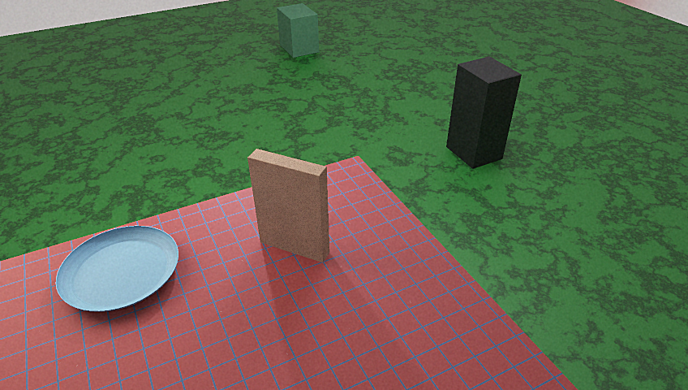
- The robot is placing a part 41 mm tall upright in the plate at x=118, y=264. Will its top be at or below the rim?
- no
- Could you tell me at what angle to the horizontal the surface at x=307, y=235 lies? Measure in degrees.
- ~90°
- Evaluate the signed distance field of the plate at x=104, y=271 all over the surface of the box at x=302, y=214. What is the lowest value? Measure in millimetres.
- ~169 mm
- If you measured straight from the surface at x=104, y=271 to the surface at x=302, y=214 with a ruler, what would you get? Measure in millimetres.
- ~427 mm
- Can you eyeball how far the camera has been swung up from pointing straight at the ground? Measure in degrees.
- ~51°
